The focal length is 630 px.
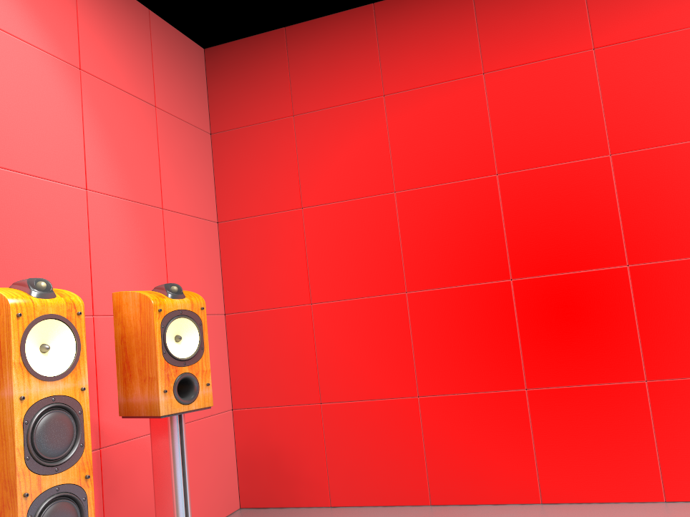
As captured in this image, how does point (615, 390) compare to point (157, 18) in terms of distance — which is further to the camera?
point (157, 18)

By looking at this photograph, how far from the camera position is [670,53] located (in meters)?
2.77

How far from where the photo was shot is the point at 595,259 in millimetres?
2806

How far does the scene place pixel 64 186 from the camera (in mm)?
2398

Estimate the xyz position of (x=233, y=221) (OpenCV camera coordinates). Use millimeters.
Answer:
(-599, -201, 3421)

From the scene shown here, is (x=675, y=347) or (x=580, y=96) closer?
(x=675, y=347)

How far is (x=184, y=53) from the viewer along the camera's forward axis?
336 centimetres

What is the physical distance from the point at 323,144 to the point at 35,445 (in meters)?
2.16

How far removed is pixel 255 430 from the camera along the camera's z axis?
328 cm

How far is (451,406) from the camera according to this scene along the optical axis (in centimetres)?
296

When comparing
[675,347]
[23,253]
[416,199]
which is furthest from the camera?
[416,199]

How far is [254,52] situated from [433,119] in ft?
3.57

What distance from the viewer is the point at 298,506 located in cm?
317

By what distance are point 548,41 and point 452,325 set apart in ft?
4.60

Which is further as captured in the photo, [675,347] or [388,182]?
[388,182]

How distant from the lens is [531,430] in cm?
284

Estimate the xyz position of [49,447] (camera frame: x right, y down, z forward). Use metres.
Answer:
(-0.69, 0.45, 1.50)

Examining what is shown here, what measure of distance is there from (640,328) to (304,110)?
1937mm

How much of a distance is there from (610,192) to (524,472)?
1306mm

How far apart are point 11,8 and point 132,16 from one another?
0.76 meters

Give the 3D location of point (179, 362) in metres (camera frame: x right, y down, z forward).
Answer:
(-0.52, 0.33, 2.01)

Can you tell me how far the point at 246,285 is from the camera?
3365 mm

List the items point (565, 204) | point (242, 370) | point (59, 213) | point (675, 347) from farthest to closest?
1. point (242, 370)
2. point (565, 204)
3. point (675, 347)
4. point (59, 213)
